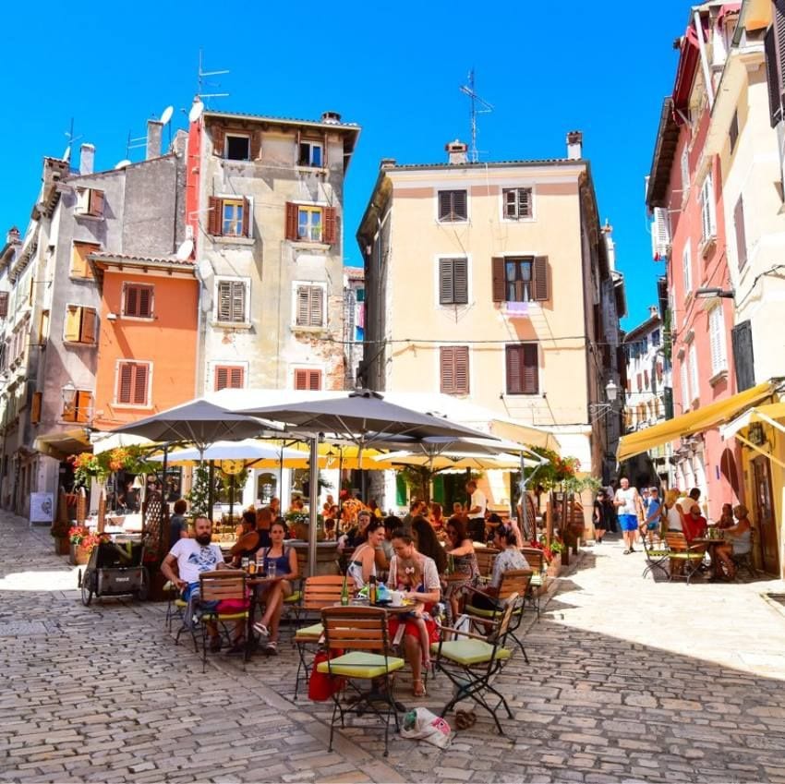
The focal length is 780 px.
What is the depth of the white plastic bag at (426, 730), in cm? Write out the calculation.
Opposite edges: (402, 719), (452, 734)
Physical span ≈ 34.6 cm
Span in the image = √((452 - 402)² + (734 - 719)²) = 52 px
Distance = focal length × physical span / span in the image = 780 × 34.6 / 52 = 519.0 cm
